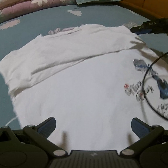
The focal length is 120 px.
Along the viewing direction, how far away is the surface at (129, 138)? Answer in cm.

About 17.8 cm.

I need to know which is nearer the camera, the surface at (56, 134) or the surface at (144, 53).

The surface at (56, 134).

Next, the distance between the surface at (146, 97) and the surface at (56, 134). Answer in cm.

About 20.1 cm.

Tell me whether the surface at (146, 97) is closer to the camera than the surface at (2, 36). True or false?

True.

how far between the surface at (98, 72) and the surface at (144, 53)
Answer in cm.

About 20.1 cm.

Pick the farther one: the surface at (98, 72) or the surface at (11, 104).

The surface at (98, 72).

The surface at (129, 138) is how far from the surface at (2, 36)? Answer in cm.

About 62.0 cm.

